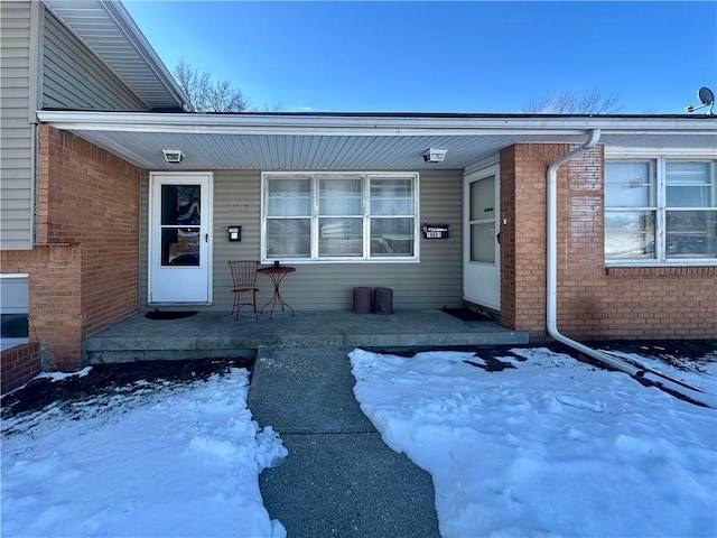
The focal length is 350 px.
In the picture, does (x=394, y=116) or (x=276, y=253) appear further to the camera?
(x=276, y=253)

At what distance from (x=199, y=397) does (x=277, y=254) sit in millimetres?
3073

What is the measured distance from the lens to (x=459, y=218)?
587cm

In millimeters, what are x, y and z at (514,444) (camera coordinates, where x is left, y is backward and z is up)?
(-977, -2199, -1096)

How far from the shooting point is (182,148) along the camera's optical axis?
4410mm

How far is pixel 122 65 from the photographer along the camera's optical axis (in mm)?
4828

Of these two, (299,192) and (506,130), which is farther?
(299,192)

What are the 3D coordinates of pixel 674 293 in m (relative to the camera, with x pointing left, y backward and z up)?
(-4.18, -4.64, -0.32)

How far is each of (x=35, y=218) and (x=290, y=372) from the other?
299 cm

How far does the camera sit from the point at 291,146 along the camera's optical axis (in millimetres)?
4406

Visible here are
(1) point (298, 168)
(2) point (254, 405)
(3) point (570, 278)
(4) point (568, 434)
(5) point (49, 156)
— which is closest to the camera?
(4) point (568, 434)

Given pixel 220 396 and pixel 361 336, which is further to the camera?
pixel 361 336

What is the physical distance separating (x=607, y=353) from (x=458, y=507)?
325cm

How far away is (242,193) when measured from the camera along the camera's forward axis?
5633 millimetres

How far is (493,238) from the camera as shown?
16.8 feet

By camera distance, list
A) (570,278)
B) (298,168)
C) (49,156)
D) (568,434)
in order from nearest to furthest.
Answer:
1. (568,434)
2. (49,156)
3. (570,278)
4. (298,168)

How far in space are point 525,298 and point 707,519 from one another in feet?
9.91

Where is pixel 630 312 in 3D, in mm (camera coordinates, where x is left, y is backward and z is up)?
(-3569, -4621, -567)

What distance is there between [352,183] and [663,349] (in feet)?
15.7

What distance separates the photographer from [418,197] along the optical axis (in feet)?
19.1

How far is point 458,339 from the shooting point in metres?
4.34

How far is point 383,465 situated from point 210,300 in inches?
170

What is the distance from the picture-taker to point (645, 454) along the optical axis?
2.12 m
